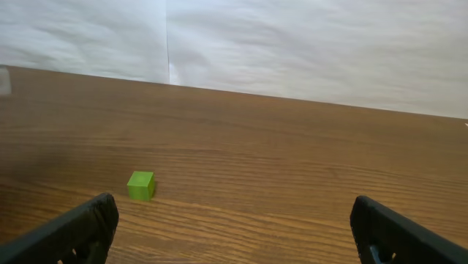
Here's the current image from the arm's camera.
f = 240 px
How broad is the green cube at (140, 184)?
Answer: 3.2 centimetres.
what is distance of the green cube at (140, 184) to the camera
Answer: 30.7 centimetres.
